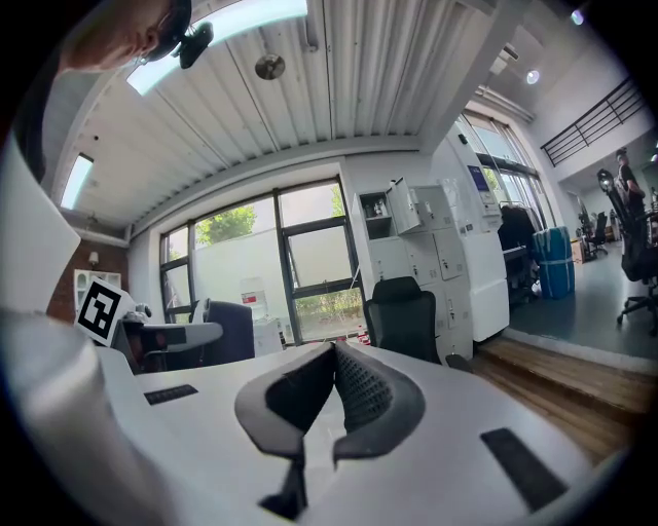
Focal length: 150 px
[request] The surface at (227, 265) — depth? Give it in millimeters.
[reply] 2156
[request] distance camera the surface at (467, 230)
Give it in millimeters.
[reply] 1294
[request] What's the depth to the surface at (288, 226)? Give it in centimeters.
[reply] 211.0
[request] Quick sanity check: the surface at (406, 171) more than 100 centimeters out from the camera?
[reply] yes
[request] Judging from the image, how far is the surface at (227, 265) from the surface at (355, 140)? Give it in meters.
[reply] 2.601
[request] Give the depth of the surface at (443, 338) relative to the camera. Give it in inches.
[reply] 46.9
